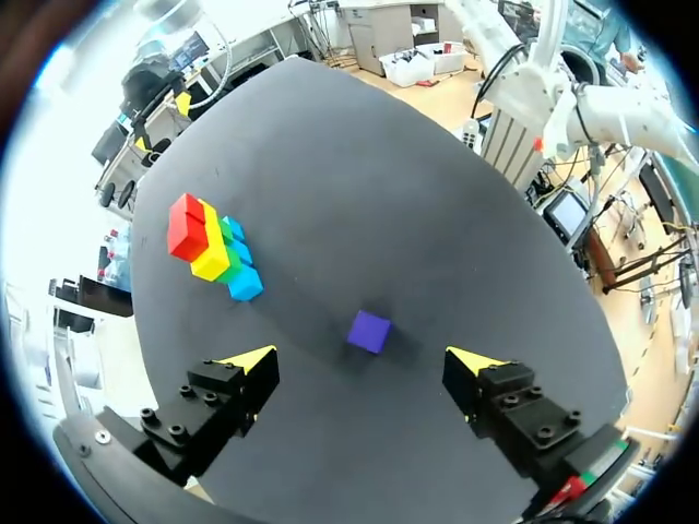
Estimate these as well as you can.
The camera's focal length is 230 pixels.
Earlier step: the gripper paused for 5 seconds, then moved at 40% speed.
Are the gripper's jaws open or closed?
Open

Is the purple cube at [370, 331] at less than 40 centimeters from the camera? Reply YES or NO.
YES

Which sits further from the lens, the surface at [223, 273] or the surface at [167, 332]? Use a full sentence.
For the surface at [167, 332] versus the surface at [223, 273], the deeper object is the surface at [167, 332].

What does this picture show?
A fisheye view from a gripper over a dark grey table, with a purple block between its open jaws, a group of colourful blocks to the left, and a cluttered lab behind.

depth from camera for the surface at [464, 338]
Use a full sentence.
The image puts the surface at [464, 338] at a depth of 20.5 centimeters.

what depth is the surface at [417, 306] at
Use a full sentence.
From the lens, the surface at [417, 306] is about 22.3 centimeters away.

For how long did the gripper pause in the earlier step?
5 seconds

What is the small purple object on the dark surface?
A cube-shaped block

